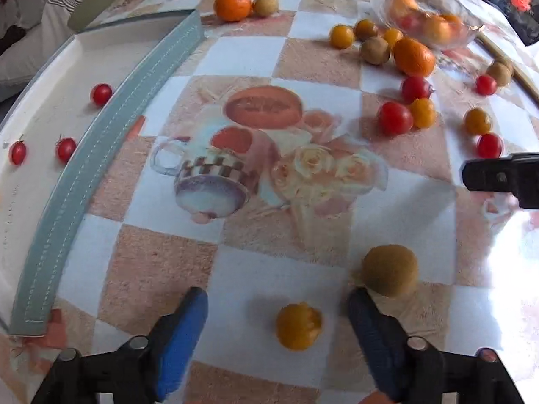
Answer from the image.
Does the small yellow tomato measure less than 3 cm from side to side? Answer yes or no.
yes
Looking at this photo, what's the depth of the brown longan (cm)?
10.6 cm
